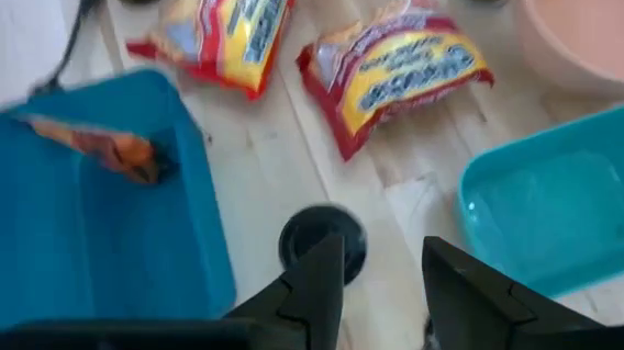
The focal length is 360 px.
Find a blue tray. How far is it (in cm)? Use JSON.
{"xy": [575, 214], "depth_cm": 27.6}
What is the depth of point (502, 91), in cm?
30.9
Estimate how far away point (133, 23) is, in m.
0.338
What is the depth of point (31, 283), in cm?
23.4
